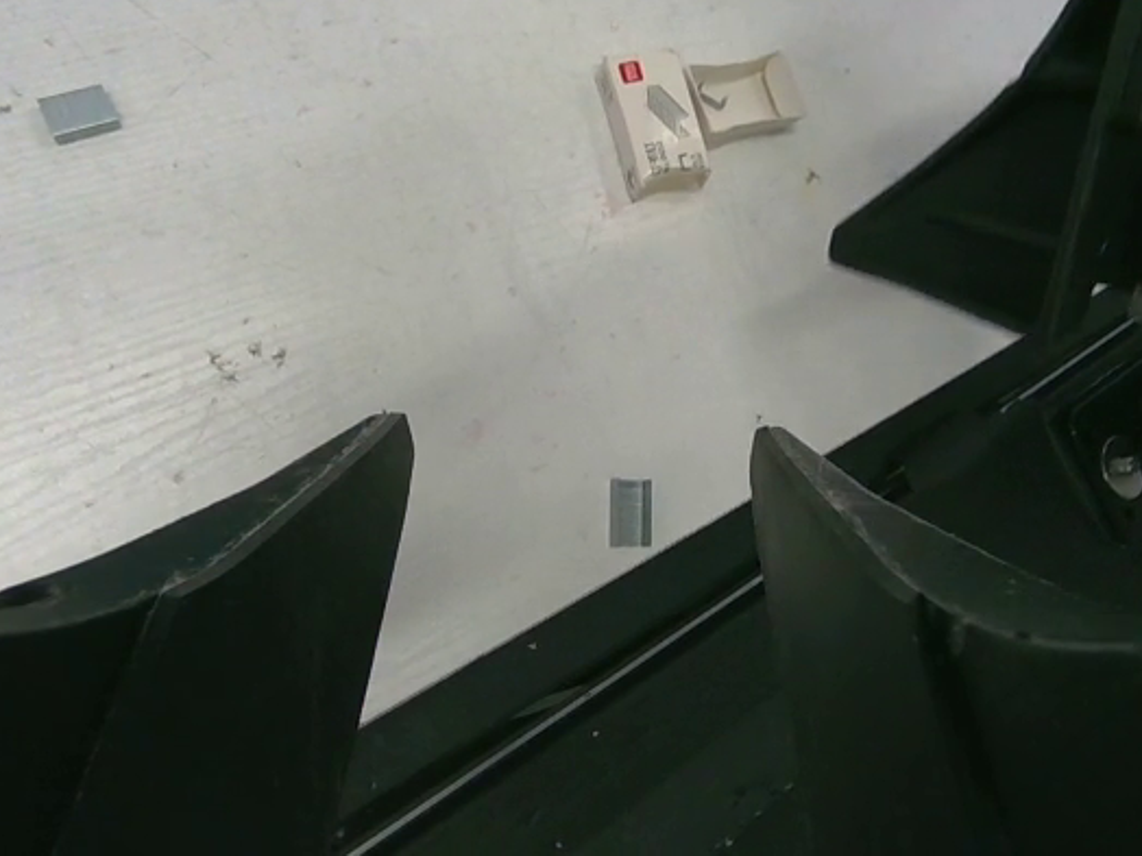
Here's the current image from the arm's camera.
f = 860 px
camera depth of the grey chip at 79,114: 25.8 centimeters.
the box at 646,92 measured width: 3.3 centimeters.
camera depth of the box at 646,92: 32.3 centimeters.
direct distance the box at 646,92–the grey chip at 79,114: 18.9 centimeters.
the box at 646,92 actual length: 5.2 centimeters.
